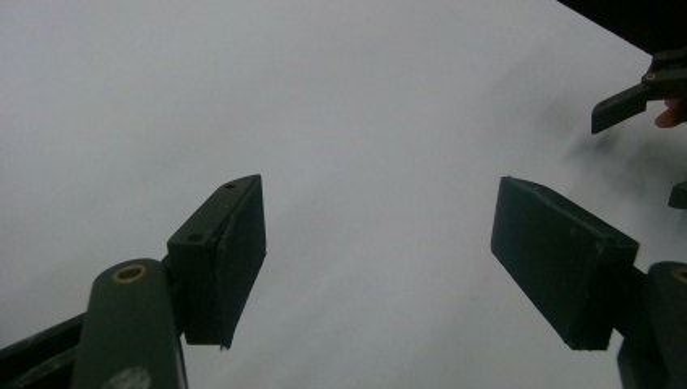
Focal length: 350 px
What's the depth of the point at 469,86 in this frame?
30.4 cm.
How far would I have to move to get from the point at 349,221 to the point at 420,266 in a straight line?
4.9 cm.
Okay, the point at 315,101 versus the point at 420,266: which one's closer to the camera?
The point at 420,266.
